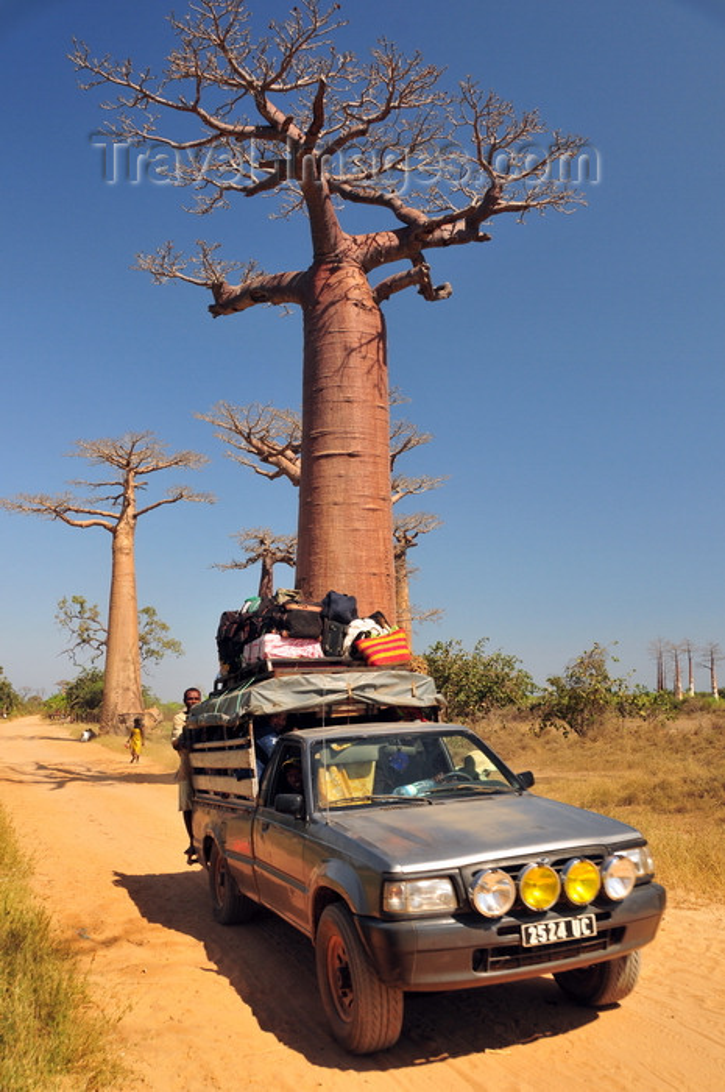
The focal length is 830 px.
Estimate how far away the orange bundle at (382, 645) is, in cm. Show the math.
Opposite edges: (354, 648), (410, 648)
True span ≈ 37.0 cm
Apparent span = 410 − 354 = 56 px
Depth = focal length × true span / apparent span = 830 × 37.0 / 56 = 548.4 cm
